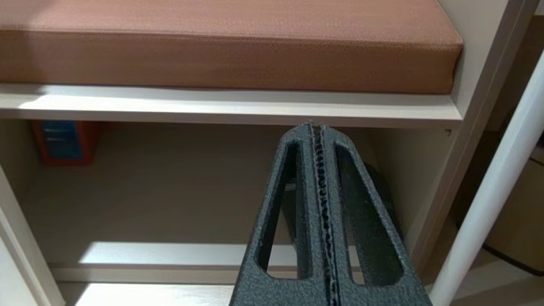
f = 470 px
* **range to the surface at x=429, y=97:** 68.4 cm.
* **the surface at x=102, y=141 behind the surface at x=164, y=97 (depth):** 44.3 cm.
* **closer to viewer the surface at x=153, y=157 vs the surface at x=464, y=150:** The surface at x=464, y=150.
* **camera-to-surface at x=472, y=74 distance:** 62.5 cm.
